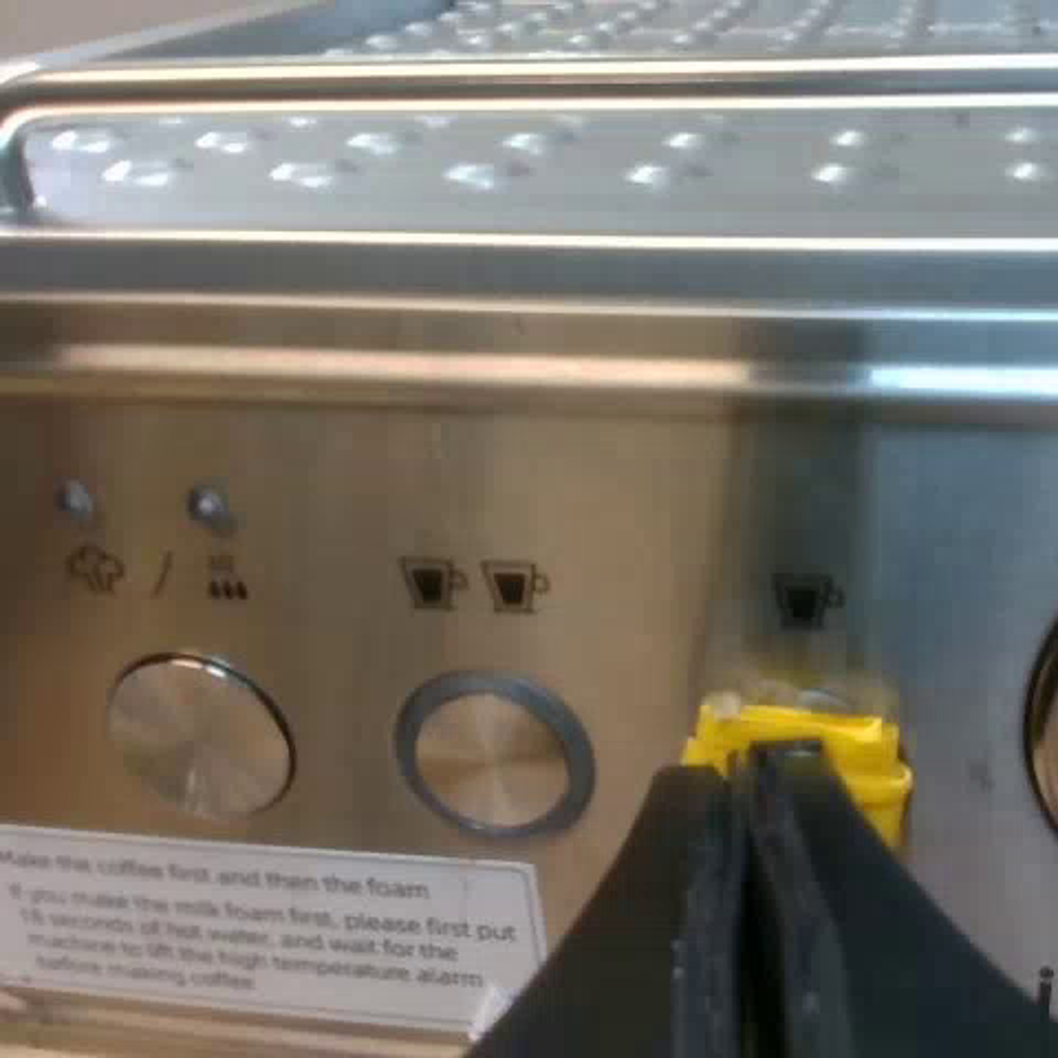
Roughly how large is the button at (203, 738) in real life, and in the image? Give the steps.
True size ≈ 1.9 cm
Edge pixels: (128, 670), (274, 802)
Size in pixels = sqrt((274 - 128)^2 + (802 - 670)^2) = 197 px
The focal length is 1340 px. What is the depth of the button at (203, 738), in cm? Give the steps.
Distance from the camera = focal length * true size / size in pixels = 1340 * 1.9 / 197 = 12.9 cm
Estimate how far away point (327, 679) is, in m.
0.131
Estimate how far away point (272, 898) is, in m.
0.145
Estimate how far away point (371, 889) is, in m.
0.143
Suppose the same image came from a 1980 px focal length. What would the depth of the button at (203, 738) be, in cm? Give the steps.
Distance from the camera = focal length * true size / size in pixels = 1980 * 1.9 / 197 = 19.1 cm
